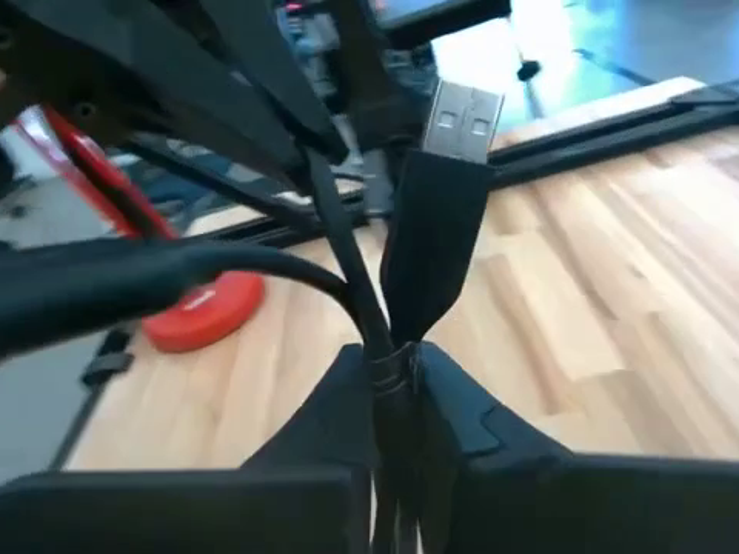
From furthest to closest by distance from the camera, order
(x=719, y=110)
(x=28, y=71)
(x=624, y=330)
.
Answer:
1. (x=719, y=110)
2. (x=624, y=330)
3. (x=28, y=71)

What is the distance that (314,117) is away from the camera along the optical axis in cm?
9.5

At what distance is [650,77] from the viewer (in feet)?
9.621

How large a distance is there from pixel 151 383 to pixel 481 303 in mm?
331

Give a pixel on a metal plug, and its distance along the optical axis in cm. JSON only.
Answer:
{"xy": [464, 113], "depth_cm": 10.2}

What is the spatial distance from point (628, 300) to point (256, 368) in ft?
1.057

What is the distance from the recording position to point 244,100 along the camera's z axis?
0.093 meters

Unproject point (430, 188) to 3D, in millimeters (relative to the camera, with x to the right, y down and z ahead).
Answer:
(12, -18, 102)

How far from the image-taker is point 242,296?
53.3cm

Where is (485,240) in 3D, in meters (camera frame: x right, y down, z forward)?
(0.120, -0.038, 0.532)

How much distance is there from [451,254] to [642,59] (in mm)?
3750

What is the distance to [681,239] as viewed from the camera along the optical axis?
452 mm

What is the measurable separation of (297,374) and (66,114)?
1.154ft

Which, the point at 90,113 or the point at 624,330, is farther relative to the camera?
the point at 624,330

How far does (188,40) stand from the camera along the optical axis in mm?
92

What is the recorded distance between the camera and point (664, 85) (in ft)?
2.286

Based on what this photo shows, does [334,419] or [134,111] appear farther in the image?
[134,111]

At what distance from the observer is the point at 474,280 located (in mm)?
483

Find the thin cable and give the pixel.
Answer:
(341,230)
